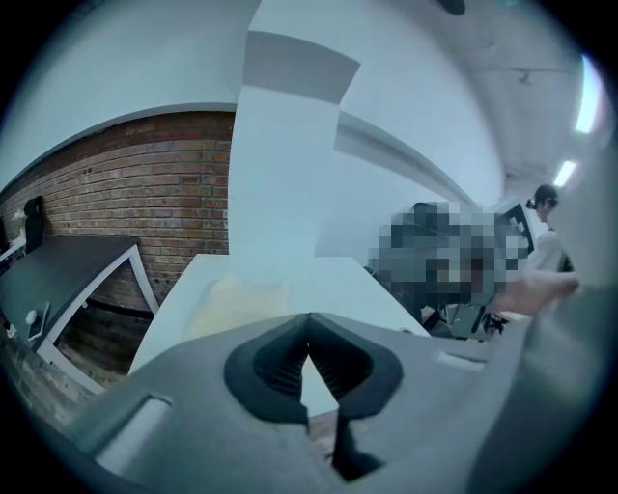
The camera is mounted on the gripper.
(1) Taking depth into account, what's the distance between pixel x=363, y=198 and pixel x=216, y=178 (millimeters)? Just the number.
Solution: 882
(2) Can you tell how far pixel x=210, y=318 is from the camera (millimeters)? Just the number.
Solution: 318
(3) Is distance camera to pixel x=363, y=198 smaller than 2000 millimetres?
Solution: Yes.
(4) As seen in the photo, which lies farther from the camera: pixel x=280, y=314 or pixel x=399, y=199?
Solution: pixel x=399, y=199
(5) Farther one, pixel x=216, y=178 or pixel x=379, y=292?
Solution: pixel x=216, y=178
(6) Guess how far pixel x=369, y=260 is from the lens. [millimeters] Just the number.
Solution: 1195
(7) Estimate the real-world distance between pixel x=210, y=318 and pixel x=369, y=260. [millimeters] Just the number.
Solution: 1179
